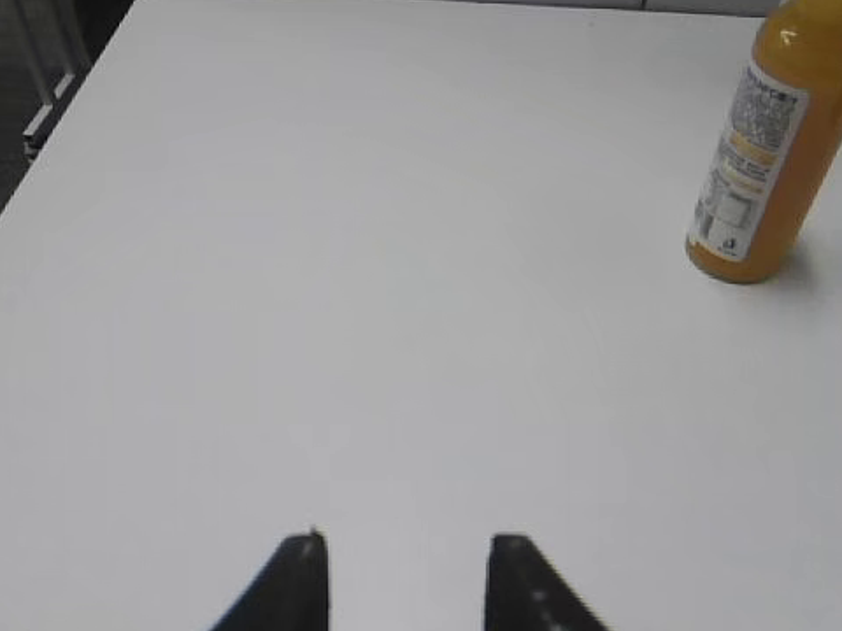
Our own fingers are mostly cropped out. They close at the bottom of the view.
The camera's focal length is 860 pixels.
Under 270mm from my fingertips to the bottle at [816, 49]?
(a) Yes (b) No
b
